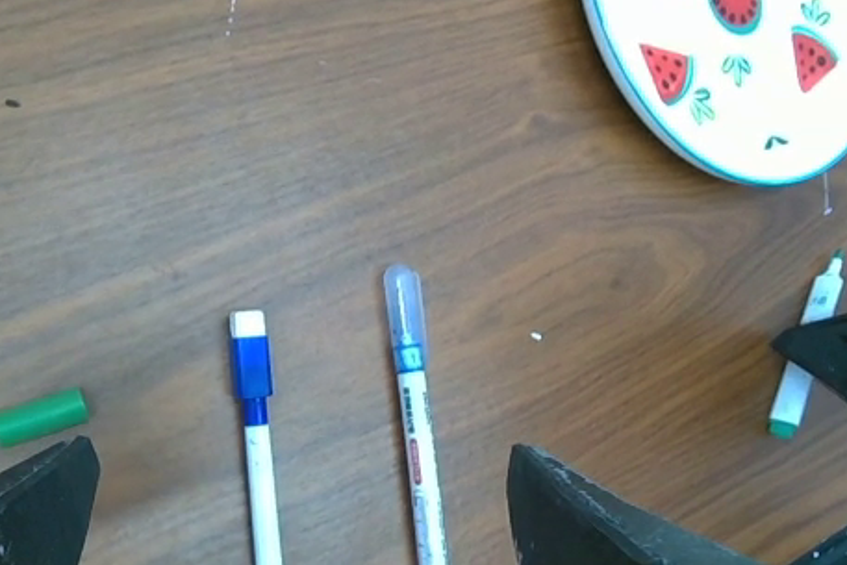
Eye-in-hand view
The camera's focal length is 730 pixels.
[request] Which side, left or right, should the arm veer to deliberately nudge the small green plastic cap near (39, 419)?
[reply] left
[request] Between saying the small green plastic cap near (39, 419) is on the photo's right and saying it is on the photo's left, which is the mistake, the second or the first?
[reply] the first
